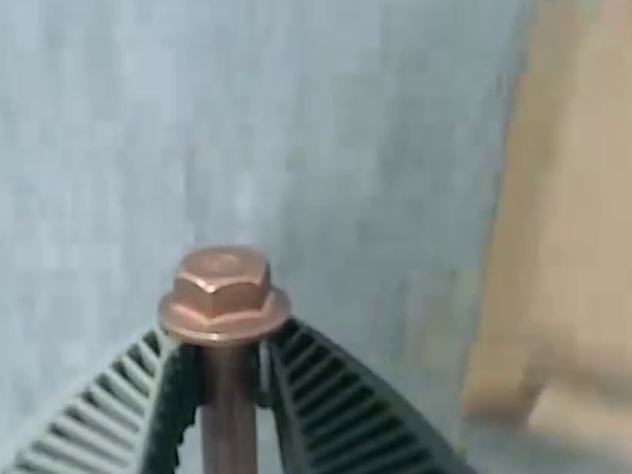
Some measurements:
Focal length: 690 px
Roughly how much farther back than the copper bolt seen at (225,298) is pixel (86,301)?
60 millimeters
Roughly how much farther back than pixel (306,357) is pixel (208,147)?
74 millimeters
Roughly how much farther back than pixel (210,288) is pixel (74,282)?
62 millimeters
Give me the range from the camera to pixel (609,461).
185 millimeters
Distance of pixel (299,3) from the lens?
195 millimeters
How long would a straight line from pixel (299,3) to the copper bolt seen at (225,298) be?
114 millimeters
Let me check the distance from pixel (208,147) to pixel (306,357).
89 millimeters
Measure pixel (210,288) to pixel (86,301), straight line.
74 millimeters
